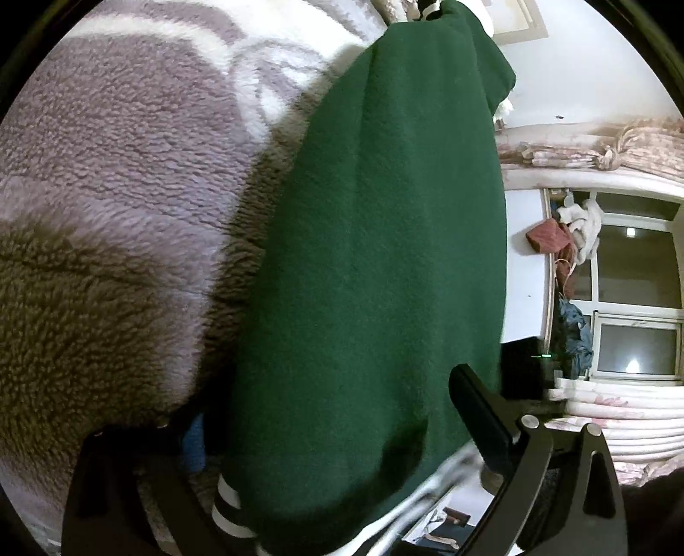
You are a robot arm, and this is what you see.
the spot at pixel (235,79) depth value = 6cm
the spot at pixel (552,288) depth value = 108cm
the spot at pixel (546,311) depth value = 108cm
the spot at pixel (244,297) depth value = 8cm
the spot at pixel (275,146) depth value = 8cm
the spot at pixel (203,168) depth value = 6cm
